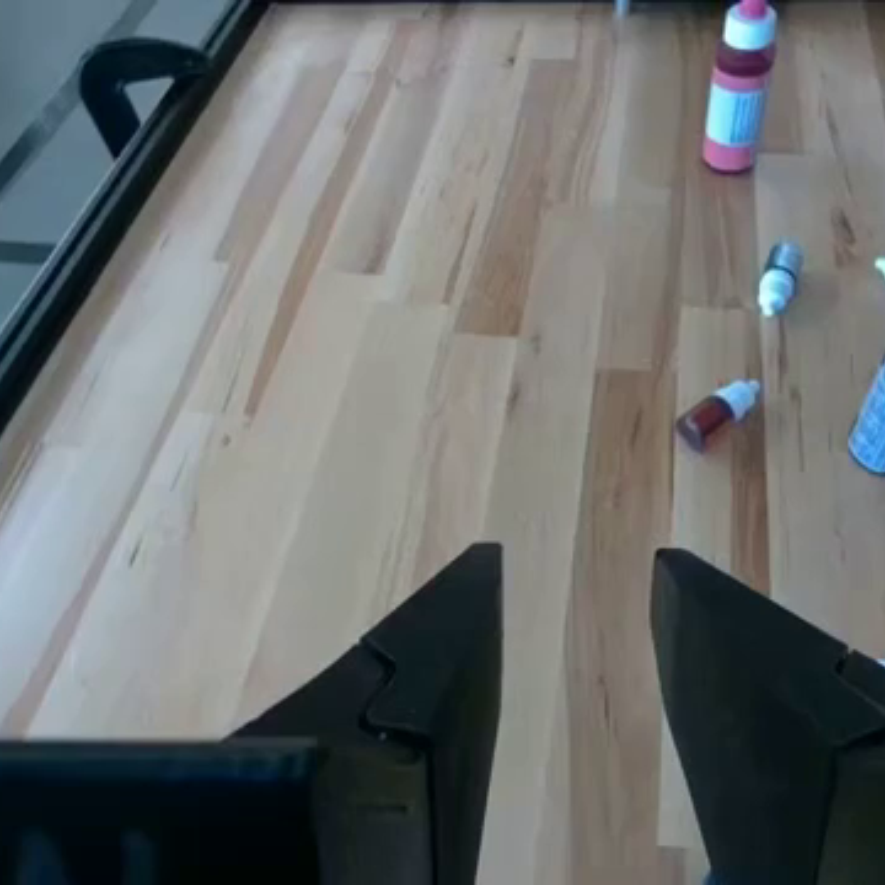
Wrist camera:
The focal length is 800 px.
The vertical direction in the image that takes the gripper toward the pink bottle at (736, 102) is up.
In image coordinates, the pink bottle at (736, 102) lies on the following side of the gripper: right.
